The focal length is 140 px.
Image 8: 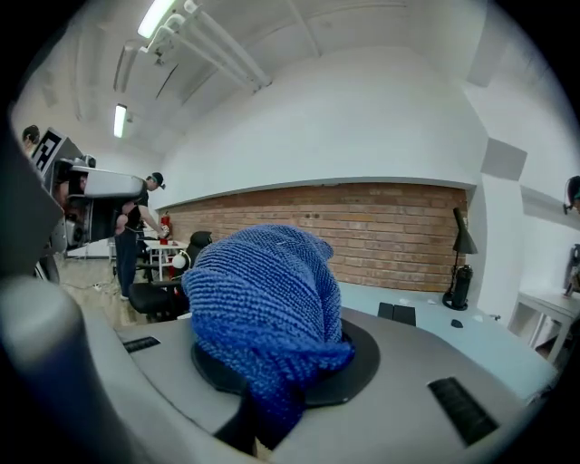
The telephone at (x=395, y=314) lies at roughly 12 inches from the camera.
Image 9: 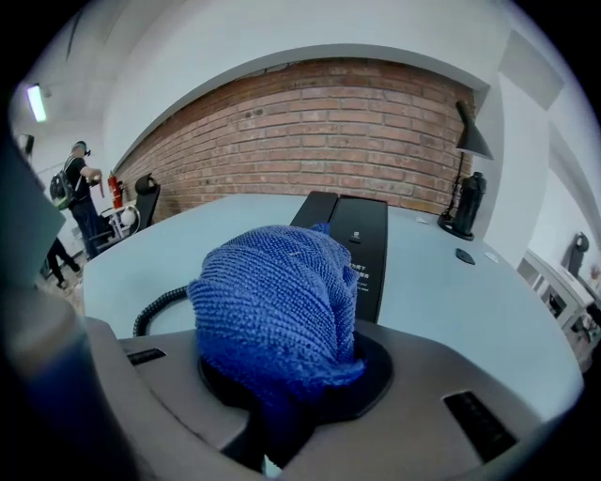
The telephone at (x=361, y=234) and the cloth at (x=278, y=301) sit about 4 inches from each other.
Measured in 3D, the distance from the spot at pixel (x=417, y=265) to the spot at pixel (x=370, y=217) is 7 inches.
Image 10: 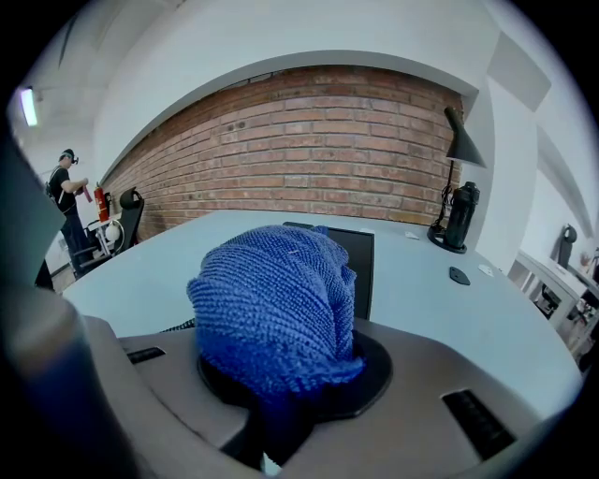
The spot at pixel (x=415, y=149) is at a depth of 17 inches.
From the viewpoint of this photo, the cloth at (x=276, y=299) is 2 inches away.
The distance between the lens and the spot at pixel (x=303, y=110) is 19 inches.
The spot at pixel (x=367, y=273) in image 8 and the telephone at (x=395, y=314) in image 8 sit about 20 inches from each other.
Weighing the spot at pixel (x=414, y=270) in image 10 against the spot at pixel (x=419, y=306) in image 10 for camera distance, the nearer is the spot at pixel (x=419, y=306) in image 10.
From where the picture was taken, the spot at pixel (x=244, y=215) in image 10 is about 25 inches away.
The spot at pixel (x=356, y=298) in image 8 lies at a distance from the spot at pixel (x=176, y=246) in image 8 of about 85 inches.
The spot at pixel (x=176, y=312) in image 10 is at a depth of 6 inches.
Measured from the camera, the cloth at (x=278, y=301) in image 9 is 2 inches away.
